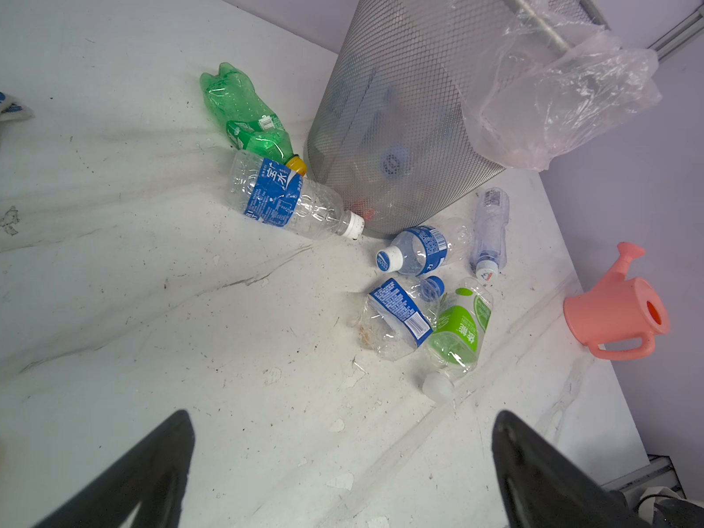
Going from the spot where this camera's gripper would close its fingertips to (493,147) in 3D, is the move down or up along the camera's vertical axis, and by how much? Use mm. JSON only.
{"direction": "up", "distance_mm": 138}

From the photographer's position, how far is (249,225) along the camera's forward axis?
34.9 cm

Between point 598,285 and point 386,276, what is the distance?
46.7 cm

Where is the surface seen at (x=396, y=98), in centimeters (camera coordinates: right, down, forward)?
(3.9, -13.9, 26.5)

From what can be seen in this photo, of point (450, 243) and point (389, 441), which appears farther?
point (450, 243)

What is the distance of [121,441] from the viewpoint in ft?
0.763

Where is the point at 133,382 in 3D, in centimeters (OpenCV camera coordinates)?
(-18.6, 9.4, 24.9)

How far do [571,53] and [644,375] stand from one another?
2.432 feet

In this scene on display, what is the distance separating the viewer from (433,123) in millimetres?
260

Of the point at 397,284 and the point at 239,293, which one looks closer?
the point at 239,293

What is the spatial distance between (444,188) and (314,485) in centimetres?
30.8

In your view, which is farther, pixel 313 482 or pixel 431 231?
pixel 431 231

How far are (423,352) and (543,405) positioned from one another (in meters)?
0.241

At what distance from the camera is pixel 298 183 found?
1.063 feet

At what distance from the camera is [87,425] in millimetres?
227

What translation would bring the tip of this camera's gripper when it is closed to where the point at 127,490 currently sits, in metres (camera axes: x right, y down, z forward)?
(-0.047, -0.003, -0.030)

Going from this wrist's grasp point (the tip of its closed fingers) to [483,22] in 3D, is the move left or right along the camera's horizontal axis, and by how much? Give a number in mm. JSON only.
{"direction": "right", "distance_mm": 86}

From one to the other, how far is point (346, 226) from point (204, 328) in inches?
7.38

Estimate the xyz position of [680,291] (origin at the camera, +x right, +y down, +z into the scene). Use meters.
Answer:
(0.647, 0.051, 0.597)

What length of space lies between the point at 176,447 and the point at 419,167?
0.287 metres

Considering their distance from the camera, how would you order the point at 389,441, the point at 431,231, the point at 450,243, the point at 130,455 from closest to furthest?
the point at 130,455 < the point at 389,441 < the point at 431,231 < the point at 450,243

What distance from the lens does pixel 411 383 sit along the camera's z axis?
0.376 metres

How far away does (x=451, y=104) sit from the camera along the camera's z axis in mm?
241

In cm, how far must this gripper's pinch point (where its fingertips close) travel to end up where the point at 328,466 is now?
24.7

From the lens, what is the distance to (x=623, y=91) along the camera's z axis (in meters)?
0.178

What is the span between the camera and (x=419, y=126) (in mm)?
268

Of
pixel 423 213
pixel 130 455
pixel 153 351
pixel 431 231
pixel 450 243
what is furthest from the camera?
pixel 450 243
